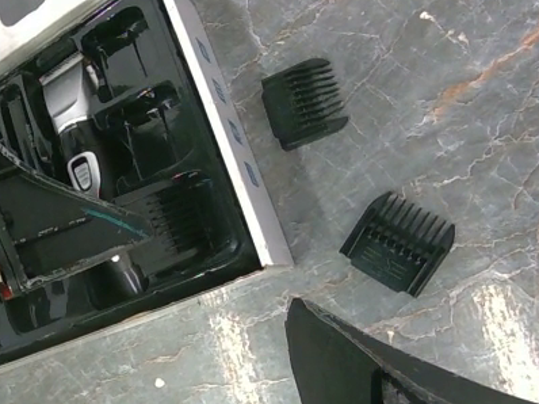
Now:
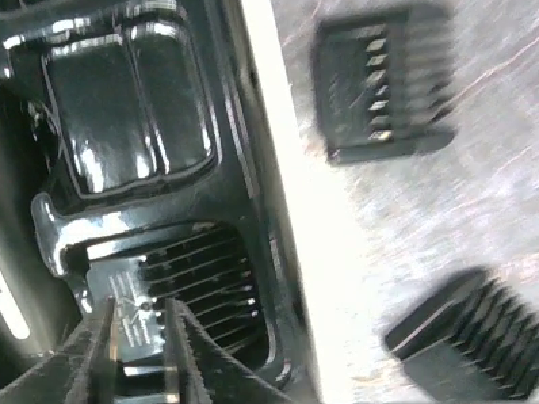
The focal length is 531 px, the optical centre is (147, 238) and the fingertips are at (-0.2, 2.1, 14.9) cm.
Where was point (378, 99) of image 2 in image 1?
[299, 109]
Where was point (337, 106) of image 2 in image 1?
[280, 119]
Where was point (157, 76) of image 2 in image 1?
[171, 121]
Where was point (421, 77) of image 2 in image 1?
[320, 93]
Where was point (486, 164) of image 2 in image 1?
[373, 132]
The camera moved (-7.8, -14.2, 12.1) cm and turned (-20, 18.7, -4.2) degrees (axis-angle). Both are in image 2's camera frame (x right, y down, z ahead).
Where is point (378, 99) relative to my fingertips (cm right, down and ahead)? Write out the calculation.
In image 1: (299, 109)
Lens distortion: small
Corrected for the turn = (299, 109) rotated by (20, -18.7, 4.2) degrees = (147, -98)
Parallax in x = 147 - 378 = -231 px
Pixels from centre = 147 - 147 = 0 px
Depth = (focal length * move right - pixels from centre * move ahead) / parallax = (531 * (-7.8) - 0 * 12.1) / (-231) = (-4141.8 - 0) / (-231) = -4141.8 / (-231) = 17.9 cm
Right of the camera = (x - centre x) * depth / focal length = (378 - 147) * 17.9 / 531 = 7.8 cm
Down from the camera = (y - centre y) * depth / focal length = (99 - 238) * 17.9 / 531 = -4.7 cm
From the fingertips = (right, down, depth) - fingertips = (7.8, -4.7, 17.9) - (-0.2, 2.1, 14.9) = (8.0, -6.8, 3.0) cm
Between the fingers? no
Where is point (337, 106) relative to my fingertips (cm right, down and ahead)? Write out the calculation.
In image 1: (280, 119)
Lens distortion: small
Corrected for the turn = (280, 119) rotated by (20, -18.7, 4.2) degrees = (126, -90)
Parallax in x = 126 - 337 = -211 px
Pixels from centre = 126 - 147 = -21 px
Depth = (focal length * move right - pixels from centre * move ahead) / parallax = (531 * (-7.8) - (-21) * 12.1) / (-211) = (-4141.8 - (-254.1)) / (-211) = -3887.7 / (-211) = 18.4 cm
Right of the camera = (x - centre x) * depth / focal length = (337 - 147) * 18.4 / 531 = 6.6 cm
Down from the camera = (y - centre y) * depth / focal length = (106 - 238) * 18.4 / 531 = -4.6 cm
From the fingertips = (right, down, depth) - fingertips = (6.6, -4.6, 18.4) - (-0.2, 2.1, 14.9) = (6.8, -6.7, 3.5) cm
Between the fingers? no
